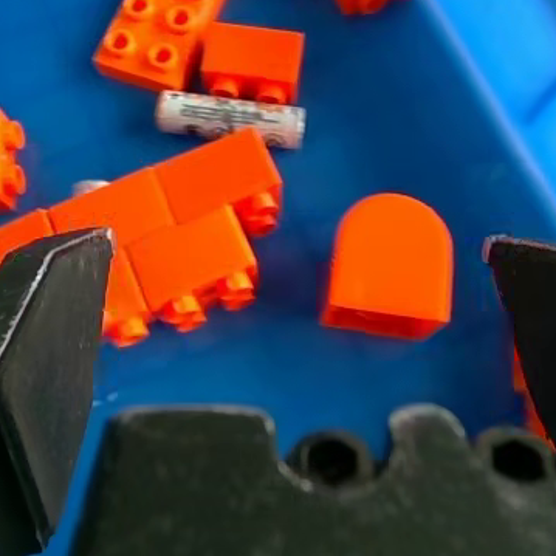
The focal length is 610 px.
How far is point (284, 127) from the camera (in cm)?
18.2
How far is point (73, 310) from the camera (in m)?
0.082
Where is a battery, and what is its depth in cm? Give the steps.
Position in the image: (206, 116)
Endpoints: (156, 109), (303, 129)
Size in the image = sqrt((303 - 156)^2 + (129 - 109)^2) = 148 px
True size ≈ 4.4 cm
Depth = focal length * true size / size in the image = 610 * 4.4 / 148 = 18.1 cm
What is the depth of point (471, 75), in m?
0.196
